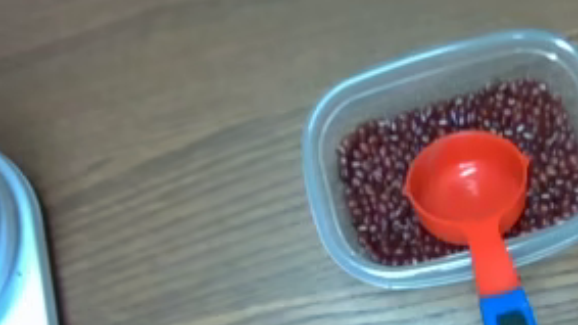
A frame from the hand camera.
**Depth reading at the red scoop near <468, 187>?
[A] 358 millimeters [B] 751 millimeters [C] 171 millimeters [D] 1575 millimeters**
A

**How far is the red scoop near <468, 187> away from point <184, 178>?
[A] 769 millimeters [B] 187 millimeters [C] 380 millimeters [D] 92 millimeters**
B

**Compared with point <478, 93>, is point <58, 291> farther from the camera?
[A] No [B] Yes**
B

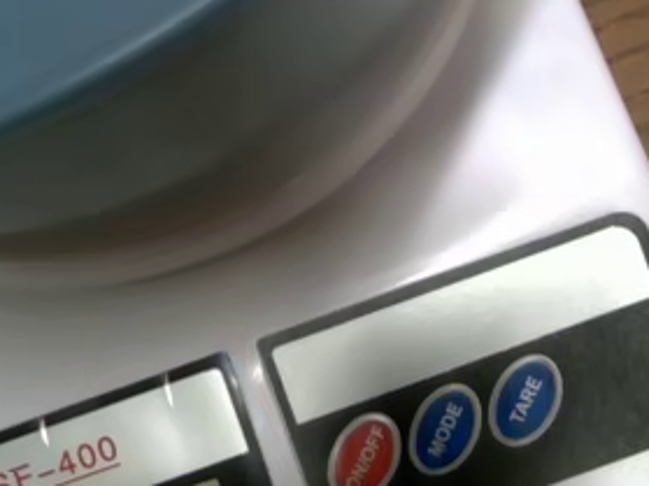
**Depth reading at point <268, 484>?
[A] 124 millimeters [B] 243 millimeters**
A

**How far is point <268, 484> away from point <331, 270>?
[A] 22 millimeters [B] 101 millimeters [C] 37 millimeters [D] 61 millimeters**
C

